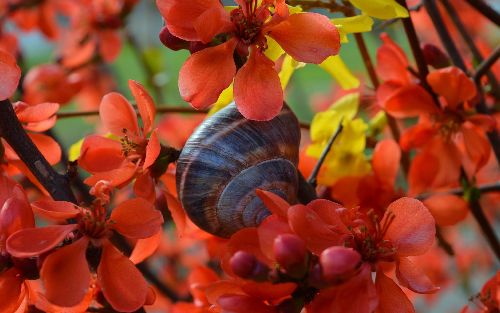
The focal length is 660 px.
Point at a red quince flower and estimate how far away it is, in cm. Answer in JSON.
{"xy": [93, 235], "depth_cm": 14.8}
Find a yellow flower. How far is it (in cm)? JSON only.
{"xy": [343, 145], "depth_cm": 19.7}
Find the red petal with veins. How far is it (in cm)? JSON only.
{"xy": [258, 87], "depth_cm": 14.8}
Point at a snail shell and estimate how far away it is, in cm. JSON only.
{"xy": [237, 169], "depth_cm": 15.0}
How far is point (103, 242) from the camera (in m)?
0.15
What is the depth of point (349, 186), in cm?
18.8
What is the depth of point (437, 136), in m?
0.20
